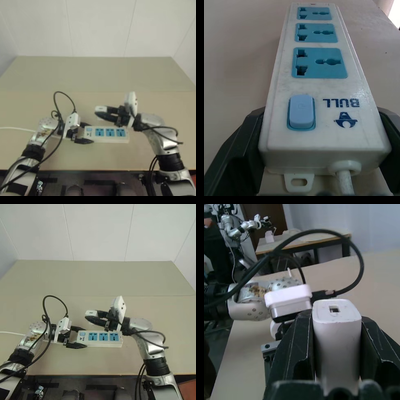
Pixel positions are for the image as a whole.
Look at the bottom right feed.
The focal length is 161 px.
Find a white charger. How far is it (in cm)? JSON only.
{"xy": [336, 338], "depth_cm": 7.0}
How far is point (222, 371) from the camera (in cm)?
24.9
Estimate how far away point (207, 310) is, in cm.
24.4
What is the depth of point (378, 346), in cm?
6.2
